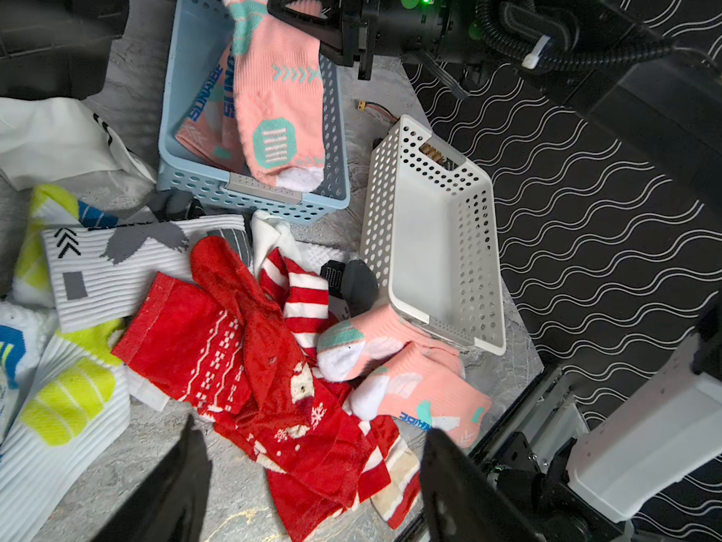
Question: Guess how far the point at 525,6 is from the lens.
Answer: 10.4 inches.

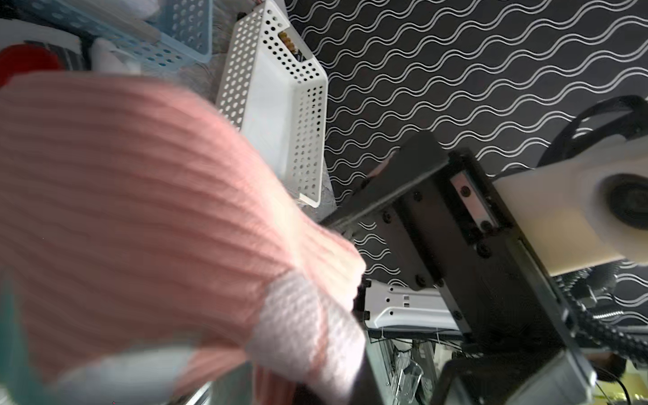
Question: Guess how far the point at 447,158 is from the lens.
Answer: 5.7 inches.

